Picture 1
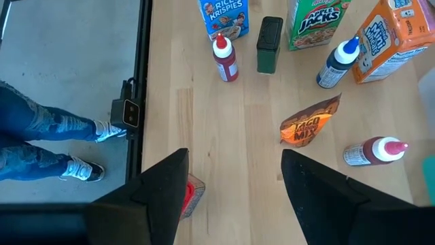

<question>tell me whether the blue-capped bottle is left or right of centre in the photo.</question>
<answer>Right.</answer>
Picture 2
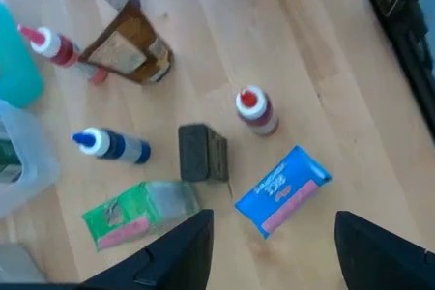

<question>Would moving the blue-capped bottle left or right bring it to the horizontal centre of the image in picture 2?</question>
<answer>Right.</answer>
